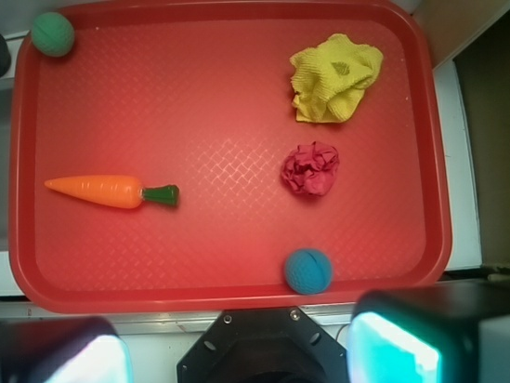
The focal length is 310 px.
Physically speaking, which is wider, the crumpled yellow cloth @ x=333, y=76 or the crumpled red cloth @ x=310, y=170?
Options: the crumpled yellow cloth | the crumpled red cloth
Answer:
the crumpled yellow cloth
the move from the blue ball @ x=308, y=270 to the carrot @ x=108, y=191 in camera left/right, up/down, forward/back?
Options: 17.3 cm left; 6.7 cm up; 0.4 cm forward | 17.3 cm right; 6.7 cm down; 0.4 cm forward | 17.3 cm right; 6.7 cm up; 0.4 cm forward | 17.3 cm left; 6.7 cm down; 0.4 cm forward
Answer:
17.3 cm left; 6.7 cm up; 0.4 cm forward
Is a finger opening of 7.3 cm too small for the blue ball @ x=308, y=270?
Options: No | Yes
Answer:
No
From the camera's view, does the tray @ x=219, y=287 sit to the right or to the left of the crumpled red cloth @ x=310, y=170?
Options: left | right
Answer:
left
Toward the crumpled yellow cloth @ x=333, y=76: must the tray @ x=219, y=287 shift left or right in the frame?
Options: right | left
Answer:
right
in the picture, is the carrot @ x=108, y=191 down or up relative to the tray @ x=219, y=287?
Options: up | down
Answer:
up
